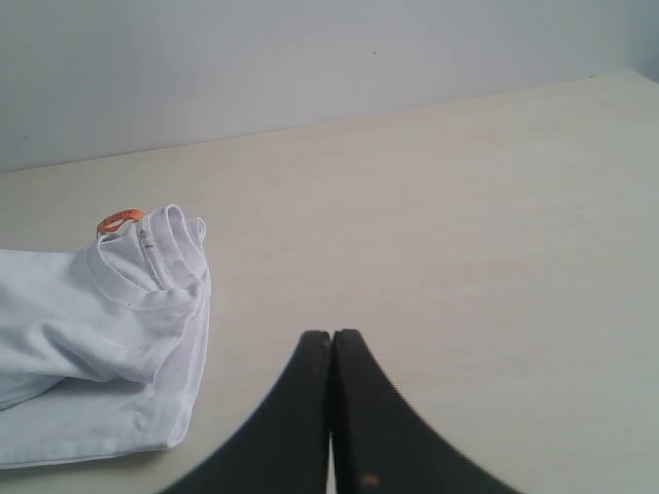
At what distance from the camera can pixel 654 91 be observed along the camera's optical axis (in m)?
0.61

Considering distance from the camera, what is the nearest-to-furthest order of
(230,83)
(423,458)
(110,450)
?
1. (423,458)
2. (110,450)
3. (230,83)

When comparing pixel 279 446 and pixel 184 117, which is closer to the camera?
pixel 279 446

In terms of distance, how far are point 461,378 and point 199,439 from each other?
0.537 ft

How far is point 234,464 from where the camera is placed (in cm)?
6.6

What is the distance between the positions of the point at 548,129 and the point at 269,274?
0.36 meters

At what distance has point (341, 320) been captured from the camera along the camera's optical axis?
14.59 inches

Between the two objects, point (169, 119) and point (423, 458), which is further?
point (169, 119)

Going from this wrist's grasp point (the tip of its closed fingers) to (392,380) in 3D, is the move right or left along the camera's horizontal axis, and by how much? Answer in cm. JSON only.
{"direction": "right", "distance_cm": 3.9}

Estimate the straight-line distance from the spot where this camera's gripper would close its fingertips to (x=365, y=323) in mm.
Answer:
248

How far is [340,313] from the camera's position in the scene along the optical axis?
1.235ft

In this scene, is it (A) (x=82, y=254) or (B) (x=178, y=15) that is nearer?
(A) (x=82, y=254)

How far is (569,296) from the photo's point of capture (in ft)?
1.17

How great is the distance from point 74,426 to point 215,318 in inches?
4.55

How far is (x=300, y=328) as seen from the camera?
36.9 centimetres

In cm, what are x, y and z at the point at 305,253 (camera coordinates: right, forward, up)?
(-2.0, 44.2, -2.3)

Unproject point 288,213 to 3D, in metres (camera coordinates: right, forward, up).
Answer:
(-0.038, 0.499, 0.014)

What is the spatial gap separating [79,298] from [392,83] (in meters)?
0.44

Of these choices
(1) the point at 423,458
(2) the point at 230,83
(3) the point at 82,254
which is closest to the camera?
(1) the point at 423,458

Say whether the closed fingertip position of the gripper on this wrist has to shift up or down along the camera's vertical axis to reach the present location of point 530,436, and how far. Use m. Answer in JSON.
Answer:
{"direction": "down", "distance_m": 0.080}

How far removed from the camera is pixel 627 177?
1.535ft

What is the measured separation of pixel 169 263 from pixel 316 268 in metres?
0.12

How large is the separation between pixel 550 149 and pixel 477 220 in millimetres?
151

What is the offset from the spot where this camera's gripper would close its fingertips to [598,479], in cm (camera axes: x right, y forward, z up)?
(13.4, 13.6, -9.2)

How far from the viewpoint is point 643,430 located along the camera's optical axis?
27.3cm

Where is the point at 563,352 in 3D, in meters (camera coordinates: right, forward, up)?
(0.148, 0.321, -0.078)

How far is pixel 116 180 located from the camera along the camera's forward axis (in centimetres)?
61.4
